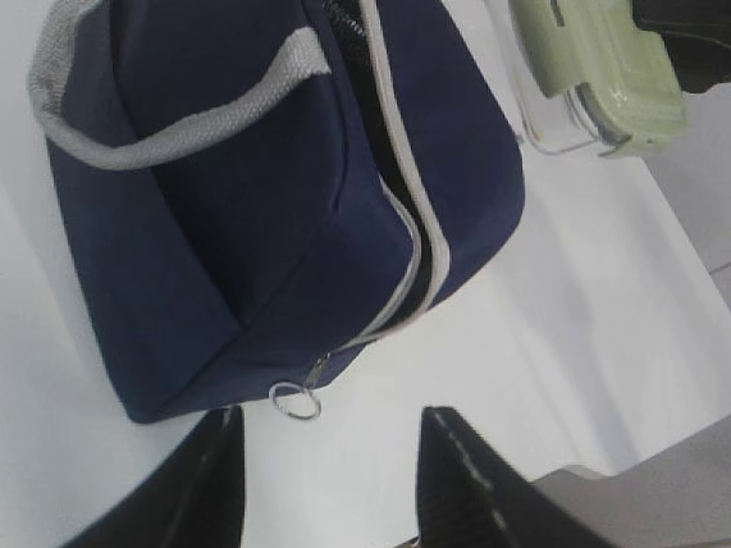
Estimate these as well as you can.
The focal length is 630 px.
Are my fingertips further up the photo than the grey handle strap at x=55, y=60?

No.

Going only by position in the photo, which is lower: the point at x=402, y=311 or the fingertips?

The fingertips.

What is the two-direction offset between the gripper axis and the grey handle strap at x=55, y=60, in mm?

146 millimetres left, 67 millimetres up.

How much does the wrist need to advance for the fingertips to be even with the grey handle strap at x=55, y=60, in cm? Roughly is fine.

Approx. 26 centimetres.

